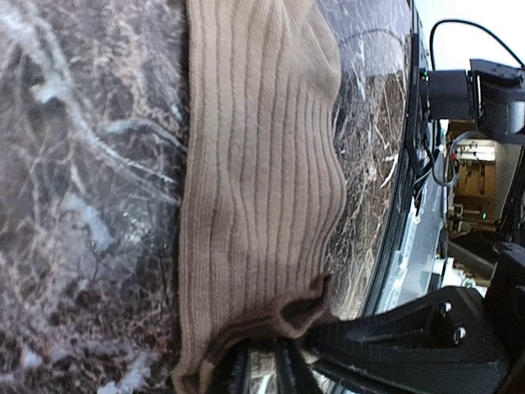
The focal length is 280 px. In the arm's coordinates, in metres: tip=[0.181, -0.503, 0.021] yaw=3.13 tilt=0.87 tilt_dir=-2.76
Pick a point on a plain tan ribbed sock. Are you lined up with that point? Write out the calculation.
Plain tan ribbed sock: pixel (263, 204)
Going straight down, the gripper lands at: (262, 347)
Gap right in the picture ≈ 0.009 m
Gap up in the picture ≈ 0.051 m
Picture right, in the arm's axes = (cos(yaw), sin(yaw)) = (cos(3.13), sin(3.13)) = (-1.000, 0.012)
Picture up, in the arm's axes = (-sin(yaw), cos(yaw)) = (-0.012, -1.000)
Move = gap right × picture right + gap up × picture up = 0.009 × (-1.000, 0.012) + 0.051 × (-0.012, -1.000) = (-0.010, -0.051) m
Target = tip + move = (0.181, -0.503) + (-0.010, -0.051) = (0.171, -0.554) m
Length of the move = √((-0.010)² + (-0.051)²) = 0.052 m
Lined up (within 0.02 m)? 0.052 ≥ 0.02, so no
